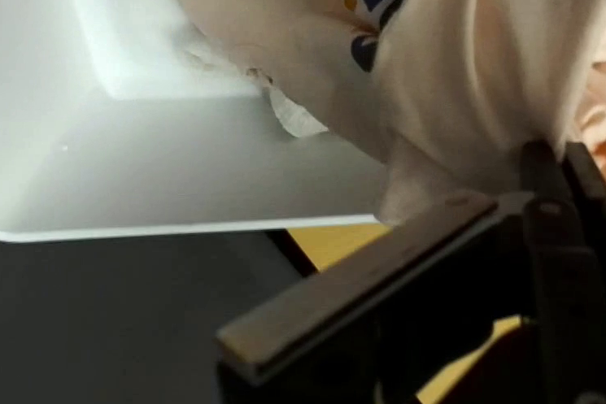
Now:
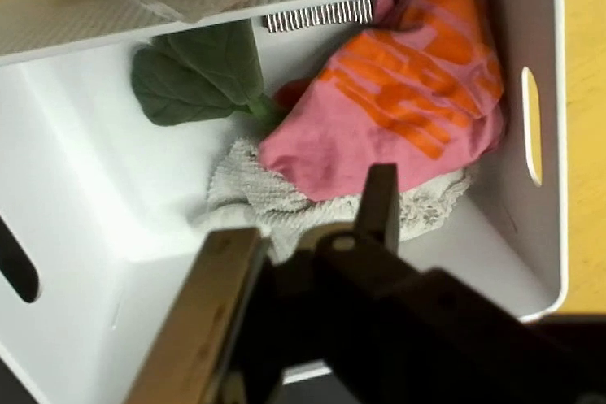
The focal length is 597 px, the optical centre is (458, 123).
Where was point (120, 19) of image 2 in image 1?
out of view
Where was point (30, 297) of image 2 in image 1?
out of view
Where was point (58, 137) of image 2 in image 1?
out of view
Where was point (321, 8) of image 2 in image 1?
out of view
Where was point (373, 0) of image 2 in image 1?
out of view
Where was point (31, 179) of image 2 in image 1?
out of view
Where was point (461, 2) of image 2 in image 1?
out of view
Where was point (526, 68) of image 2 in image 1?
out of view
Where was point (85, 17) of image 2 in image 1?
out of view
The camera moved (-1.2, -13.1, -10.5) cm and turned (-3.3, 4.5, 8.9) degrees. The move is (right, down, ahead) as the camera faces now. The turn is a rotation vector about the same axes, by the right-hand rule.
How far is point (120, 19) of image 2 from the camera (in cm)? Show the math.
In image 1: out of view, so can't triangulate
Depth by eye ≈ 32.3 cm
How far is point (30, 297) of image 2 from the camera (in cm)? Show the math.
In image 1: out of view, so can't triangulate
Depth by eye ≈ 42.5 cm
